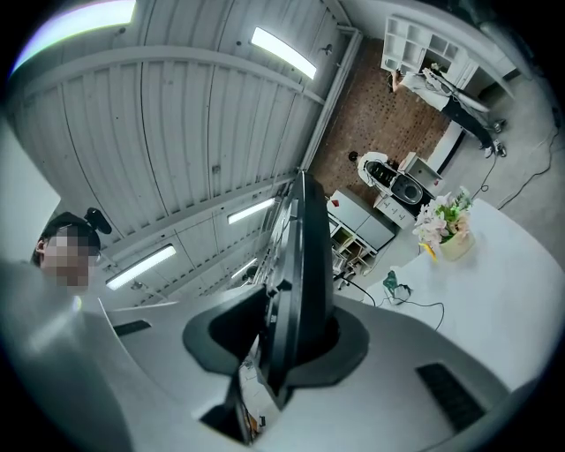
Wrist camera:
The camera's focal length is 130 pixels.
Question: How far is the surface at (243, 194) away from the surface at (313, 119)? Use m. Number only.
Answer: 2.45

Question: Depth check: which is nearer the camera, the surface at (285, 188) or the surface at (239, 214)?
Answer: surface at (239, 214)

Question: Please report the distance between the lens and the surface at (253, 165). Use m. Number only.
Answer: 2.40

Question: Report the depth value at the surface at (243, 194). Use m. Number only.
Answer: 2.50

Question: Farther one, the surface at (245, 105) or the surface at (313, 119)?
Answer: surface at (313, 119)

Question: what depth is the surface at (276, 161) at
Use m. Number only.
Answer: 2.79

